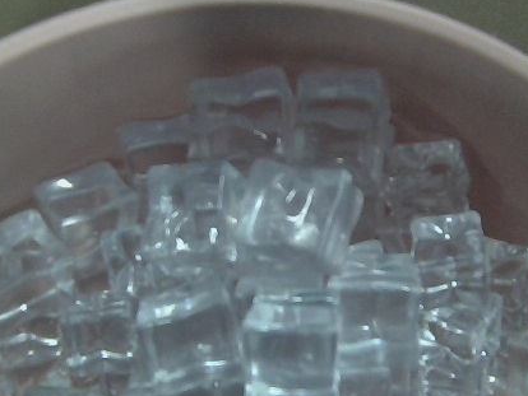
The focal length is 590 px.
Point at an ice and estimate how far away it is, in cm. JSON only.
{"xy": [84, 204], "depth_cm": 15.7}
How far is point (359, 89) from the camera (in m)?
0.138
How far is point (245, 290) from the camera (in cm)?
14.5
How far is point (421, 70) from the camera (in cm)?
12.0
